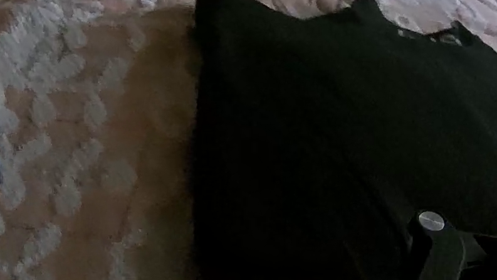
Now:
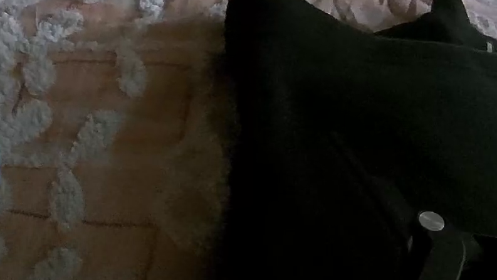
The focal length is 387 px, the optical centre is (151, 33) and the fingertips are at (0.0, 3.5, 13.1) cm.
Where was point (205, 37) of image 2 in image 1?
[183, 17]
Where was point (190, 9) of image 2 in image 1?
[174, 3]
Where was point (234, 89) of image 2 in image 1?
[201, 48]
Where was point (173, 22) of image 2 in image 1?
[163, 9]
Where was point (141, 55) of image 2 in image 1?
[142, 28]
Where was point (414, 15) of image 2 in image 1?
[336, 10]
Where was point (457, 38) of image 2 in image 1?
[369, 24]
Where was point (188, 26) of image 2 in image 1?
[172, 11]
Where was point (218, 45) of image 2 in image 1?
[191, 22]
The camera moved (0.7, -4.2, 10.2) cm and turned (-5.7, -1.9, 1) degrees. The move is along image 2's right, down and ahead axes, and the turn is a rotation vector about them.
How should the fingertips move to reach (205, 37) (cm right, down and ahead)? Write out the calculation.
In image 1: (183, 17)
Lens distortion: small
Corrected for the turn = (183, 17) rotated by (5.7, 1.9, -1) degrees = (196, -23)
Shift in y = -23 − 37 = -60 px
Pixels from centre = -23 − 33 = -56 px
Depth = (focal length × move down − pixels from centre × move ahead) ÷ shift = (387 × (-4.2) − (-56) × 10.2) ÷ (-60) = (-1625.4 − (-571.2)) ÷ (-60) = -1054.2 ÷ (-60) = 17.6 cm
Right of the camera = (x − centre x) × depth ÷ focal length = (205 − 151) × 17.6 ÷ 387 = 2.5 cm
Down from the camera = (y − centre y) × depth ÷ focal length = (37 − 33) × 17.6 ÷ 387 = 0.2 cm
Offset = (right, down, depth) − fingertips = (2.5, 0.2, 17.6) − (0.0, 3.5, 13.1) = (2.5, -3.3, 4.5) cm
Between the fingers? no
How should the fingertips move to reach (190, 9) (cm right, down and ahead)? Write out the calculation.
In image 1: (174, 3)
Lens distortion: small
Corrected for the turn = (174, 3) rotated by (5.7, 1.9, -1) degrees = (186, -37)
Shift in y = -37 − 9 = -46 px
Pixels from centre = -37 − 33 = -70 px
Depth = (focal length × move down − pixels from centre × move ahead) ÷ shift = (387 × (-4.2) − (-70) × 10.2) ÷ (-46) = (-1625.4 − (-714)) ÷ (-46) = -911.4 ÷ (-46) = 19.8 cm
Right of the camera = (x − centre x) × depth ÷ focal length = (190 − 151) × 19.8 ÷ 387 = 2.0 cm
Down from the camera = (y − centre y) × depth ÷ focal length = (9 − 33) × 19.8 ÷ 387 = -1.2 cm
Offset = (right, down, depth) − fingertips = (2.0, -1.2, 19.8) − (0.0, 3.5, 13.1) = (2.0, -4.7, 6.7) cm
Between the fingers? no
